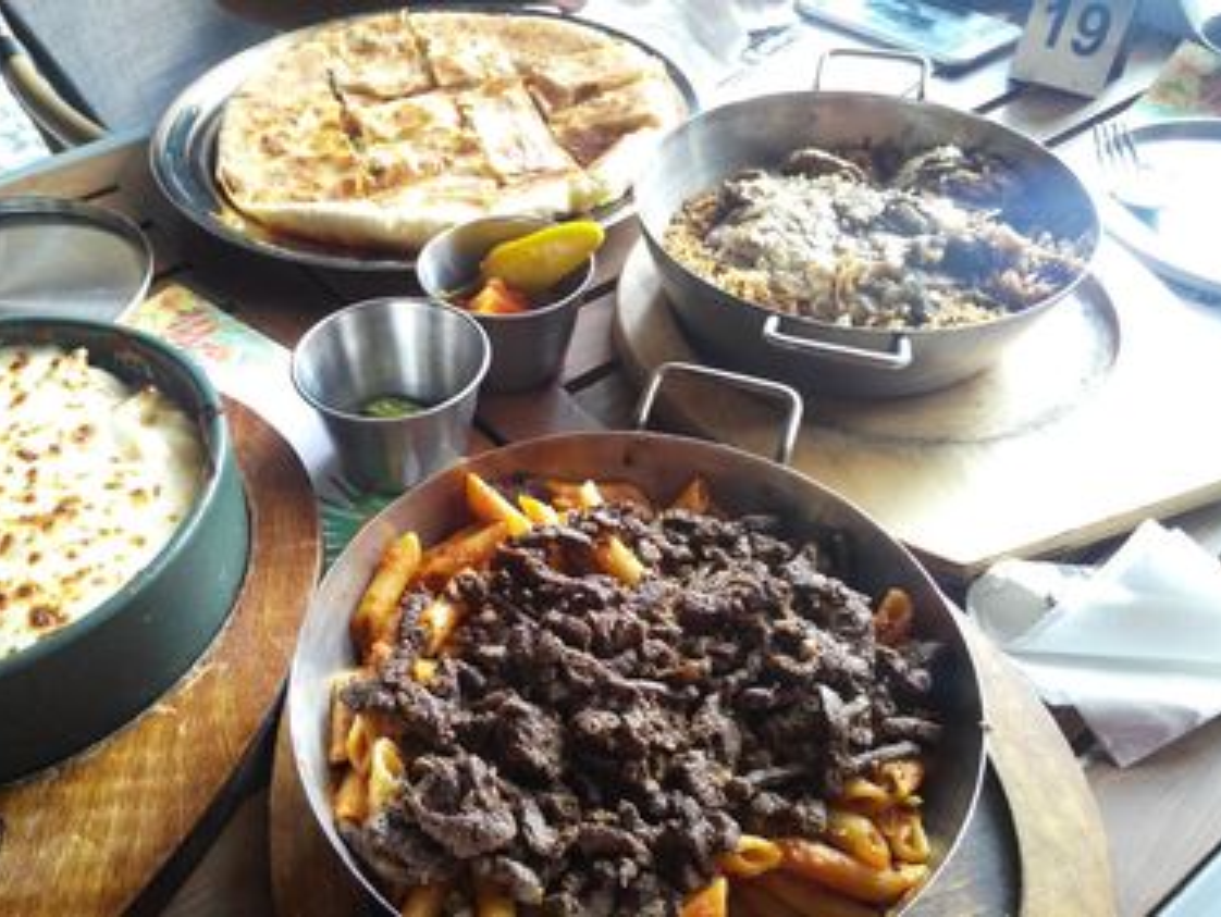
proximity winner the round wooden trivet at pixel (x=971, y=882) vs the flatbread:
the round wooden trivet
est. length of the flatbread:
28.0 cm
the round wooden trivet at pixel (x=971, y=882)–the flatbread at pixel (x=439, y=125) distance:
55.6 cm
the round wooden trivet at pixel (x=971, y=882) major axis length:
26.8 cm
